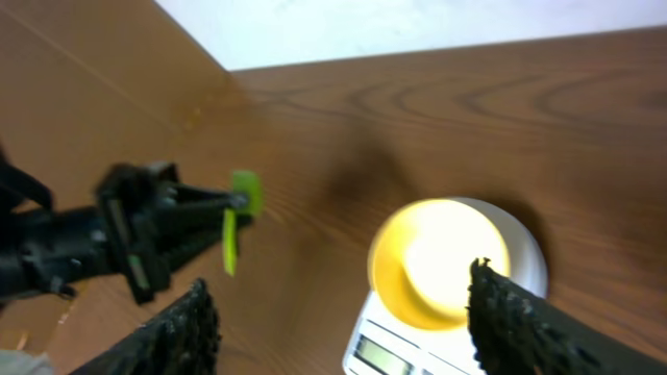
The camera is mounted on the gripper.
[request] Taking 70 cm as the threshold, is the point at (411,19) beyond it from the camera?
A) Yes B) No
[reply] B
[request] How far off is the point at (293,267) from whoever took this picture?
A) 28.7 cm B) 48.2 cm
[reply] B
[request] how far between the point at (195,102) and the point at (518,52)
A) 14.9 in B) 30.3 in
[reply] B
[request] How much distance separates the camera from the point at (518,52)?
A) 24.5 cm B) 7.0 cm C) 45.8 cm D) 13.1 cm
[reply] C
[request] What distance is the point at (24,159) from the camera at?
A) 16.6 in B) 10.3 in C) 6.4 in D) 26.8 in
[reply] D
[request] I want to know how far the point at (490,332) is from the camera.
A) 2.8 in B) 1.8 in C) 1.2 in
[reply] A
